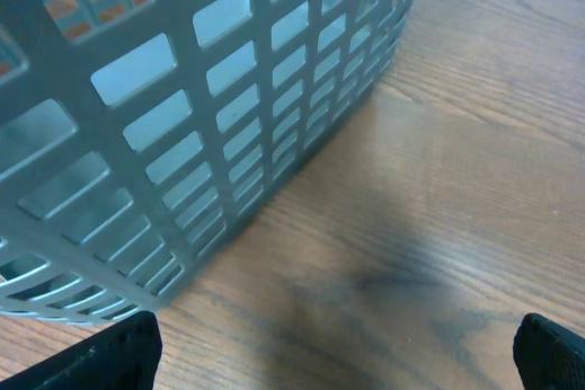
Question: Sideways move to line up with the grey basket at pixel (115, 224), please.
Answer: Left: 84 mm.

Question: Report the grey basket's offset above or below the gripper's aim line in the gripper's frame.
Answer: Up: 3 mm.

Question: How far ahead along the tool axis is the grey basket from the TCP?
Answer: Roughly 52 mm.

